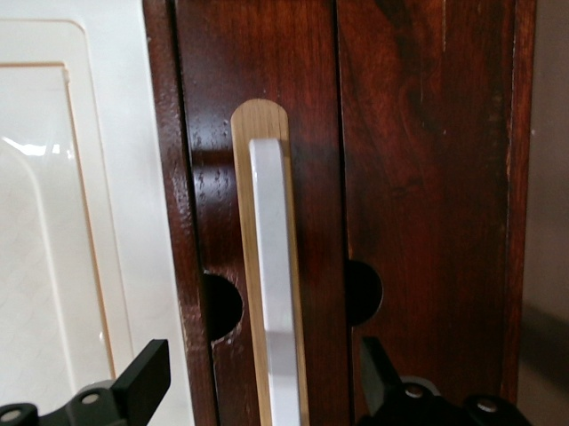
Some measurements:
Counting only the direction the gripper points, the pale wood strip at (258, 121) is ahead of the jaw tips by 26 millimetres.
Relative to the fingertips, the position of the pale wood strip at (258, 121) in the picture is higher.
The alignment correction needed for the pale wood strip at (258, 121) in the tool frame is 2 millimetres to the left and 98 millimetres up.
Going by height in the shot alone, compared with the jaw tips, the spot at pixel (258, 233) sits higher.
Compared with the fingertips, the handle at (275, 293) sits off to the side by 7 millimetres to the right.
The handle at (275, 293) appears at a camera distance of 161 millimetres.
